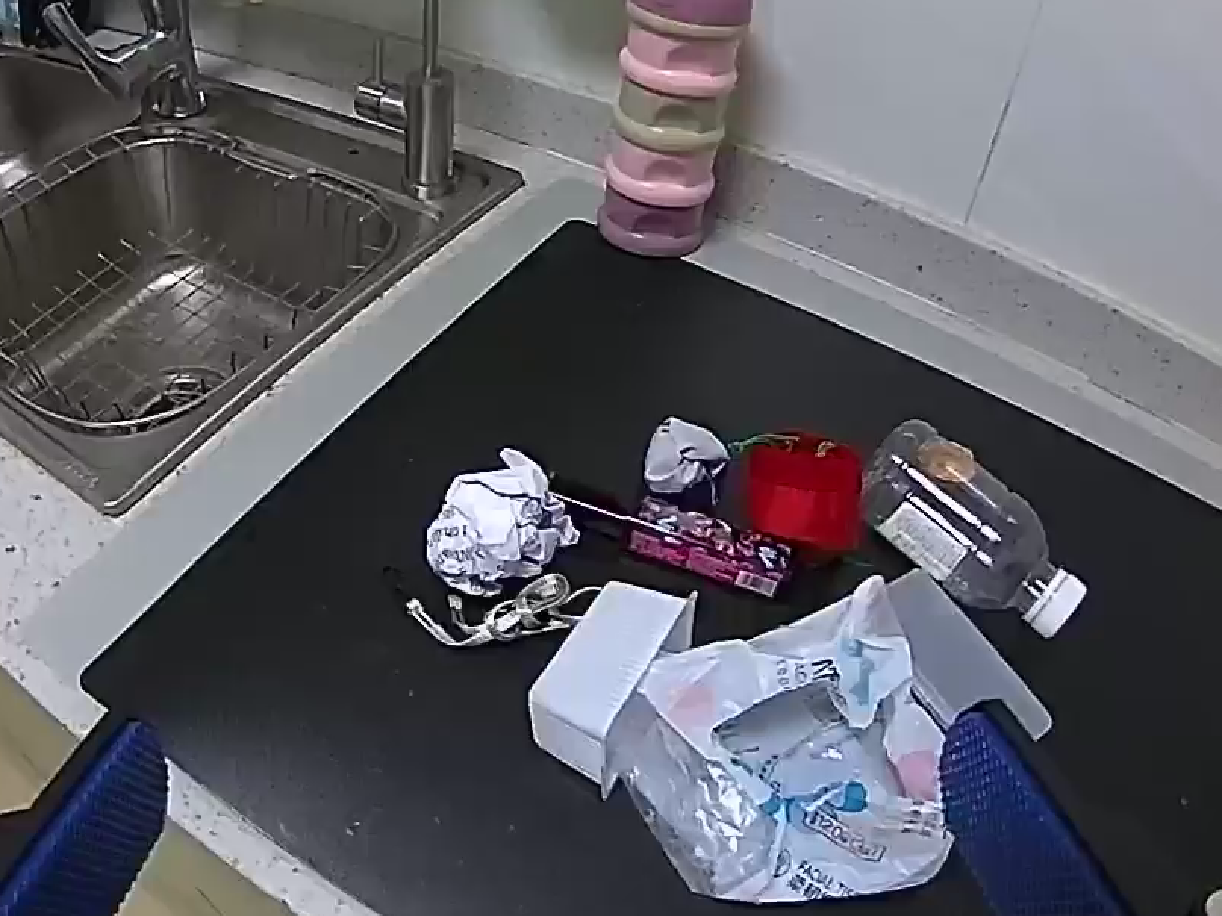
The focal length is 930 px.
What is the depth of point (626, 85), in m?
0.55
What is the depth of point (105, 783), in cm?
8.7
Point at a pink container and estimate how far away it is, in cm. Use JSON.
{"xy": [642, 176], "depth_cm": 58.4}
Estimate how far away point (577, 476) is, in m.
0.48
